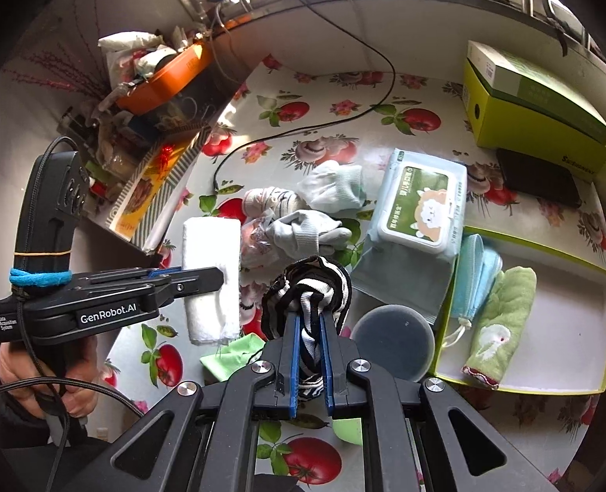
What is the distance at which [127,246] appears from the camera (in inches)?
18.12

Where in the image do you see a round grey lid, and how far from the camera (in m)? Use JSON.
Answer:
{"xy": [393, 341], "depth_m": 0.169}

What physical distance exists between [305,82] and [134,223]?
0.520 metres

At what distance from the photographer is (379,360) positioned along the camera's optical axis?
16.7 cm

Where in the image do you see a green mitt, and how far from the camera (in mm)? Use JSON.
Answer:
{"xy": [498, 324], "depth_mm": 150}

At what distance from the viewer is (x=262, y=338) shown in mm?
266

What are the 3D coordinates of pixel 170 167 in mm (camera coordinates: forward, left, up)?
(513, 332, 198)

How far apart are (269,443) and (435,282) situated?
0.827ft

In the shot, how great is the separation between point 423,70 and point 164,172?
2.081ft

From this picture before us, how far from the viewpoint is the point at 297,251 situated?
256 millimetres

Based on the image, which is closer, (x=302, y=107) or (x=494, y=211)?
(x=494, y=211)

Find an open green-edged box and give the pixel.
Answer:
(573, 343)

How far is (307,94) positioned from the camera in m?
0.445

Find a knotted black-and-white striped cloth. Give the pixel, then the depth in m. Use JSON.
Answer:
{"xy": [307, 285], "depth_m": 0.117}

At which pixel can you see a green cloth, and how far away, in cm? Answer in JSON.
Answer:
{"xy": [233, 359], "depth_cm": 25.4}

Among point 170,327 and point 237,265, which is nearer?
point 237,265

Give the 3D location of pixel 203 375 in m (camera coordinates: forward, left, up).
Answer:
(0.268, 0.135, -0.173)

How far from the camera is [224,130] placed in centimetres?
42.5

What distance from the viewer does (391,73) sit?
38.7 centimetres

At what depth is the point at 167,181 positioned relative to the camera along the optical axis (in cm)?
44.2

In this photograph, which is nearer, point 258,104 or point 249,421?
point 249,421

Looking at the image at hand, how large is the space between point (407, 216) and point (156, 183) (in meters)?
0.568
